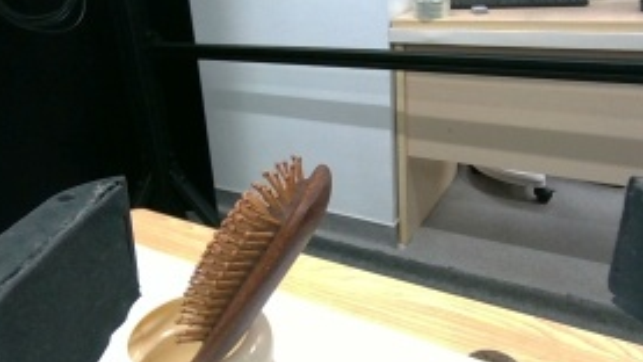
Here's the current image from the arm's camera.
Please tell me the depth of the bristled brush as seen from the camera.

~24.6 centimetres.

If you measured the bristled brush with a tape, what would you get along its longest side?

~11.0 centimetres.

